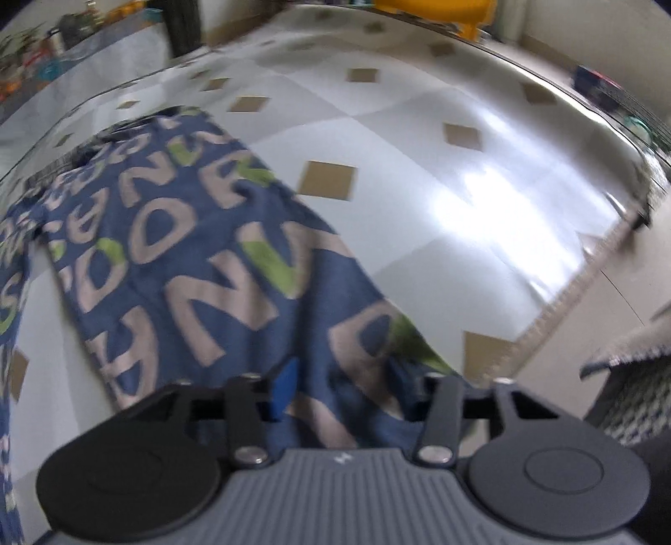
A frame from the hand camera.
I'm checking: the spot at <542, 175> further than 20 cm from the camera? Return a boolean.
true
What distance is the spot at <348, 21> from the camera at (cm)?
50.2 cm
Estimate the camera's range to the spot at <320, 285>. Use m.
0.188 m
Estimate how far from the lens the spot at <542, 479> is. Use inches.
1.6 in
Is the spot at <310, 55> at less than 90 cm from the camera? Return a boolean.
true
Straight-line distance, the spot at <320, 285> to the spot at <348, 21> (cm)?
67.0 cm
